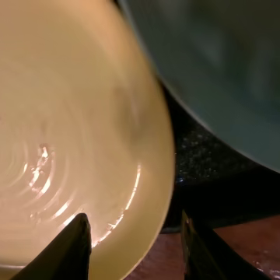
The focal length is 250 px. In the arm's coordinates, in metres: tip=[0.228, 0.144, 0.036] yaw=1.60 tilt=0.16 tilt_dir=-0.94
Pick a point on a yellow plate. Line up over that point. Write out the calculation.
Yellow plate: pixel (30, 148)
Going straight down, the gripper lands at: (137, 175)
Error right in the picture ≈ -0.056 m
Error up in the picture ≈ 0.010 m
Picture right, in the arm's axes = (cos(yaw), sin(yaw)) = (cos(1.60), sin(1.60)) = (-0.029, 1.000)
Picture up, in the arm's axes = (-sin(yaw), cos(yaw)) = (-1.000, -0.029)
Move = error right * picture right + error up * picture up = -0.056 * (-0.029, 1.000) + 0.010 * (-1.000, -0.029) = (-0.008, -0.056) m
Target = tip + move = (0.228, 0.144) + (-0.008, -0.056) = (0.220, 0.088) m
Length of the move = sqrt((-0.008)^2 + (-0.056)^2) = 0.057 m
Already lined up (within 0.02 m)? 0.057 >= 0.02, so no
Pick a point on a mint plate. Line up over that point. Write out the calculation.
Mint plate: pixel (271, 93)
Going straight down, the gripper lands at: (137, 175)
Error right in the picture ≈ 0.053 m
Error up in the picture ≈ 0.042 m
Picture right, in the arm's axes = (cos(yaw), sin(yaw)) = (cos(1.60), sin(1.60)) = (-0.029, 1.000)
Picture up, in the arm's axes = (-sin(yaw), cos(yaw)) = (-1.000, -0.029)
Move = error right * picture right + error up * picture up = 0.053 * (-0.029, 1.000) + 0.042 * (-1.000, -0.029) = (-0.044, 0.052) m
Target = tip + move = (0.228, 0.144) + (-0.044, 0.052) = (0.184, 0.196) m
Length of the move = sqrt((-0.044)^2 + 0.052^2) = 0.068 m
Already lined up (within 0.02 m)? 0.068 >= 0.02, so no
